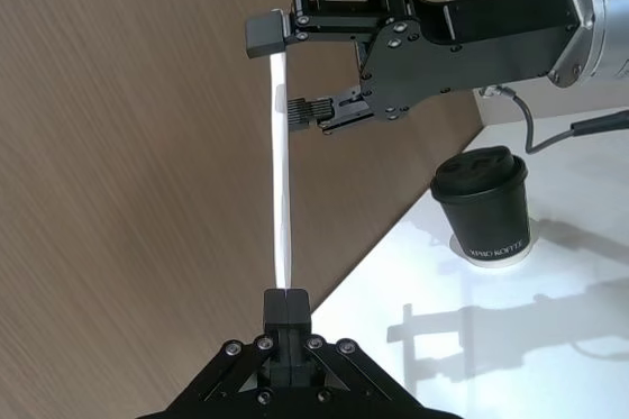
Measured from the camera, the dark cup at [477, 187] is 41 centimetres away.
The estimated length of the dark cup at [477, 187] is 11 centimetres.
